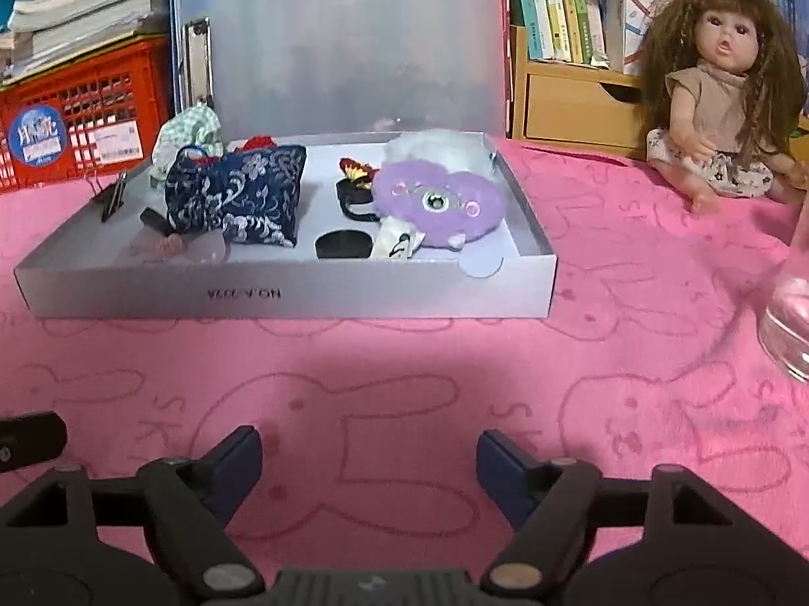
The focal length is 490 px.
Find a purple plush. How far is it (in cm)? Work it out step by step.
Position in the image: (454, 209)
Opposite edges: (372, 189), (500, 223)
Apparent span = √((500 - 372)² + (223 - 189)²) = 132 px
Actual span ≈ 8.0 cm
Depth = focal length · actual span / apparent span = 490 · 8.0 / 132 = 29.7 cm
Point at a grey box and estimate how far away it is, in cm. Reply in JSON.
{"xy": [85, 272], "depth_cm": 23.0}
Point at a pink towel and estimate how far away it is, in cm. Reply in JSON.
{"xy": [644, 366], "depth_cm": 20.2}
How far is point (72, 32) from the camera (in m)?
0.395
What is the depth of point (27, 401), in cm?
19.6
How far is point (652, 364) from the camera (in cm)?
20.4
